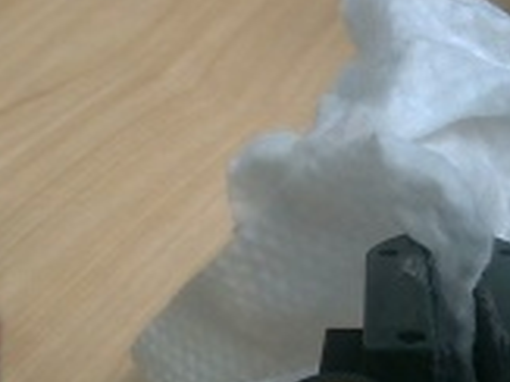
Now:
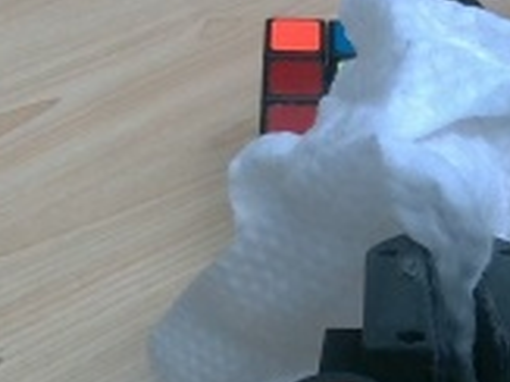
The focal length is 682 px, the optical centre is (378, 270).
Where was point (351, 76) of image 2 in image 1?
moved
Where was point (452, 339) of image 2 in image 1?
moved
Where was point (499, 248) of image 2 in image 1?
moved
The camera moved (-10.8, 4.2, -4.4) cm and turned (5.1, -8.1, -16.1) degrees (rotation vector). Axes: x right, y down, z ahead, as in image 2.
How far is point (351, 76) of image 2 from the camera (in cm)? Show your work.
Match in image 1: it moved, so can't triangulate
Depth by eye ≈ 11.7 cm
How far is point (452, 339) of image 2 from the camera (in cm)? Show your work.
Match in image 1: it moved, so can't triangulate
Depth by eye ≈ 9.7 cm
